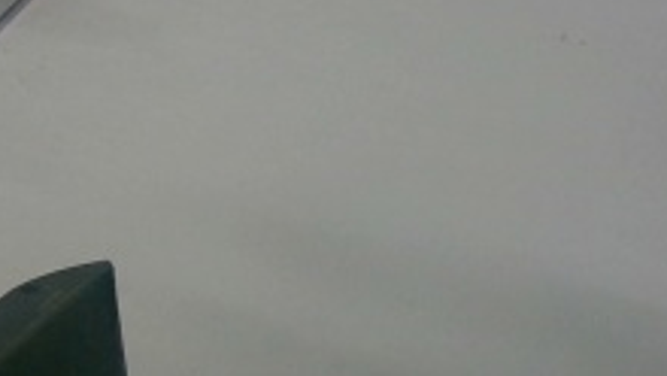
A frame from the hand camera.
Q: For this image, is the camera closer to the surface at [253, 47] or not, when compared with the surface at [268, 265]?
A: No.
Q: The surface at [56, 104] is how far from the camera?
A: 21 cm.
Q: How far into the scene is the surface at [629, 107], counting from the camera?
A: 19 cm.
